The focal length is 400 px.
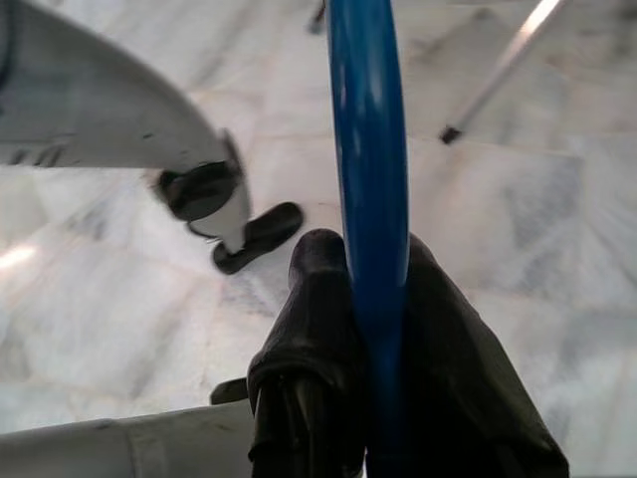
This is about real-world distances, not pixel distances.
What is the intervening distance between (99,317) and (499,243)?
0.777 m

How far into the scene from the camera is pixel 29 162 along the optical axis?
26.5cm

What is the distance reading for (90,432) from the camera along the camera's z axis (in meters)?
0.216

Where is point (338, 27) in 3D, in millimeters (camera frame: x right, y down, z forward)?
(3, -32, 62)

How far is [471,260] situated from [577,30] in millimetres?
563

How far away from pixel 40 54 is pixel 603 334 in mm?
758

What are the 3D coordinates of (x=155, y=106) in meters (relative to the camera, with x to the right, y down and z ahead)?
(-0.124, -0.098, 0.304)

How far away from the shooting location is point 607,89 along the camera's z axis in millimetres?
794

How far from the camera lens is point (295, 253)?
90 mm

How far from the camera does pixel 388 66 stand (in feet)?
0.197

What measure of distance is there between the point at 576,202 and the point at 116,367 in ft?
2.923

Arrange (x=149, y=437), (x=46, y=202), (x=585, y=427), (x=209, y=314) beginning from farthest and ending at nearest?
(x=46, y=202), (x=209, y=314), (x=585, y=427), (x=149, y=437)

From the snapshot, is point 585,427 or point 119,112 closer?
point 119,112

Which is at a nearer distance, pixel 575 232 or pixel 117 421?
pixel 117 421

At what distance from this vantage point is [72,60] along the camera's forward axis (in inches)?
9.34

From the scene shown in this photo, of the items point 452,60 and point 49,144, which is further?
point 452,60

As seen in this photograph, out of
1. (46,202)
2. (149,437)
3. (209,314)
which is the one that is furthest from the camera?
(46,202)

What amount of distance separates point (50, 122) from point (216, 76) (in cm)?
74.4

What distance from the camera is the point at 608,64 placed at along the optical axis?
0.812m

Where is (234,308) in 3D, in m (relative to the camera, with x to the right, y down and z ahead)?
(-0.159, 0.136, 0.752)

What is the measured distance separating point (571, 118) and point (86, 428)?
89.1cm

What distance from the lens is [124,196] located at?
0.882m

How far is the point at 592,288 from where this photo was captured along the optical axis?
644 millimetres
